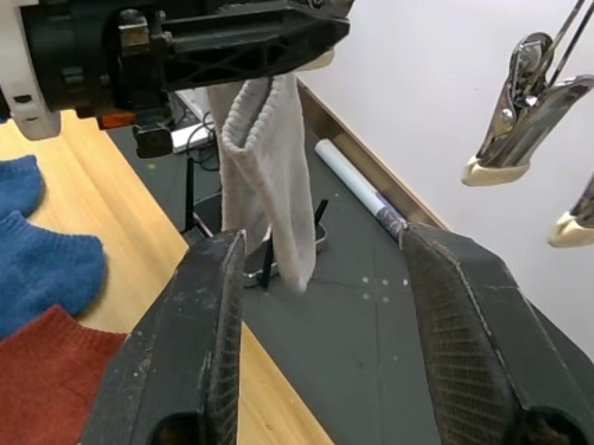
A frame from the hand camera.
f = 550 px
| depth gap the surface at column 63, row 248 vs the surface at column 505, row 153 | 15.5 centimetres |
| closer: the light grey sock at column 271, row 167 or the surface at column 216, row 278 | The surface at column 216, row 278 |
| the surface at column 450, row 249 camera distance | 8.5 centimetres |
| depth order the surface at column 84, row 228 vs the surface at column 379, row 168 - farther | The surface at column 379, row 168 |
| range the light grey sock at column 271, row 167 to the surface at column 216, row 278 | 20.4 centimetres |
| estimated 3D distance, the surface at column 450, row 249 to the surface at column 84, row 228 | 35.0 centimetres |
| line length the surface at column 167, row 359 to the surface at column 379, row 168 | 132.1 centimetres |
